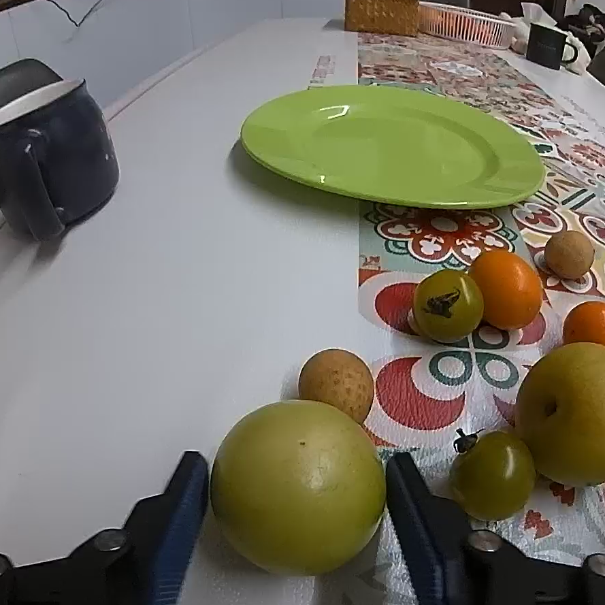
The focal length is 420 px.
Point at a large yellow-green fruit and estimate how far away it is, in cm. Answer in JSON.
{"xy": [298, 488], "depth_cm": 9.2}
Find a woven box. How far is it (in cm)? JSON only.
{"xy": [380, 12], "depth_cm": 64.4}
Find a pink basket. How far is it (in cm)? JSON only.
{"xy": [465, 22], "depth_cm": 64.7}
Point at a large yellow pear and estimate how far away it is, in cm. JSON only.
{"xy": [580, 414], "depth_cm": 10.2}
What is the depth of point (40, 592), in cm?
6.2
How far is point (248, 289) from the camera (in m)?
0.193
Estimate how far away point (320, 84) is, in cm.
39.8
